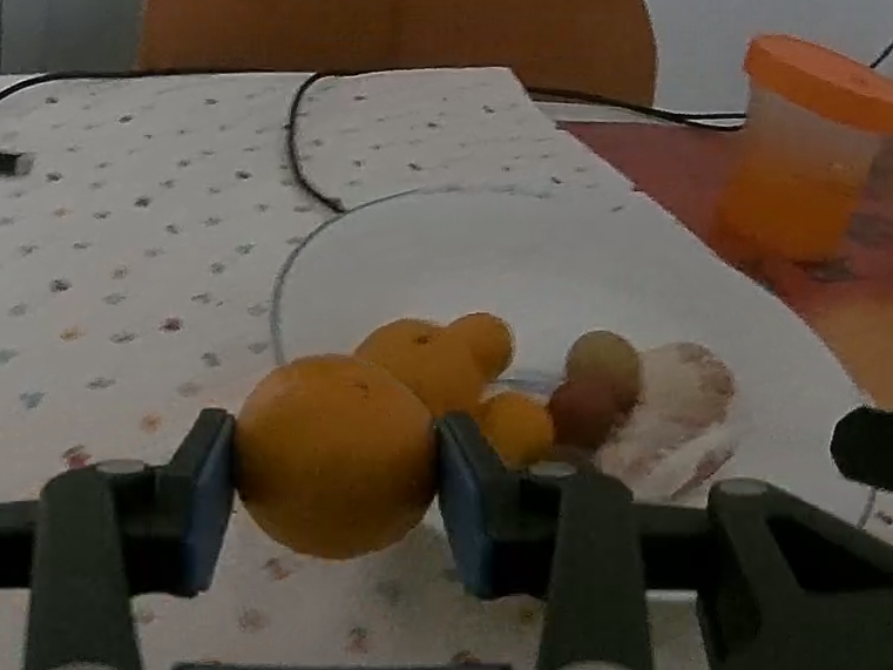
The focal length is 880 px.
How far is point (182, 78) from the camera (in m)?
0.491
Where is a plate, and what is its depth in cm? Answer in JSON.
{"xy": [561, 269], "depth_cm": 33.7}
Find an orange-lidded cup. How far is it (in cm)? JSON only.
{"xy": [822, 115], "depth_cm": 39.1}
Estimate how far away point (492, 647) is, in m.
0.202
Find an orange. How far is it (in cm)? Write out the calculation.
Pixel: (333, 448)
Endpoints: (335, 356), (335, 557)
Apparent span = 557 - 356 = 201 px
Real span ≈ 3.3 cm
Depth = focal length × real span / apparent span = 880 × 3.3 / 201 = 14.4 cm
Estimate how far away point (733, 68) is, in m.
1.008
